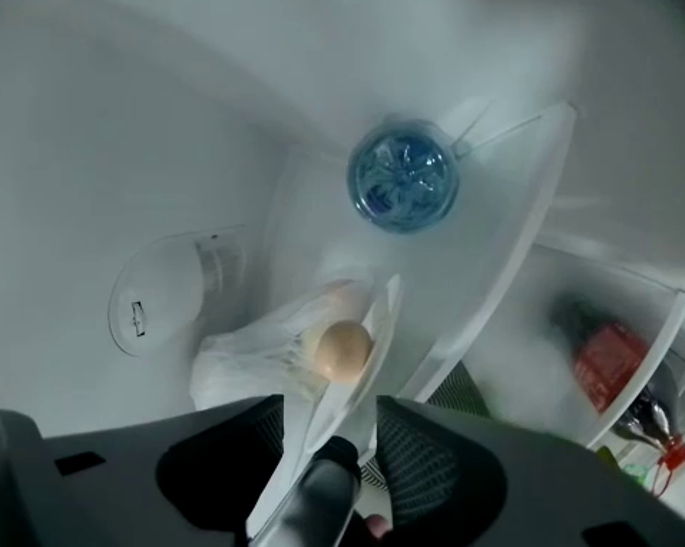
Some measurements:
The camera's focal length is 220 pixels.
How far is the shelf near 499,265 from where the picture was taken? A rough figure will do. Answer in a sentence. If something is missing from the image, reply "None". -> The shelf near 499,265 sits about 74 mm away.
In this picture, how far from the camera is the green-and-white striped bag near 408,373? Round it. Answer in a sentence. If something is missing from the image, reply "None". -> None
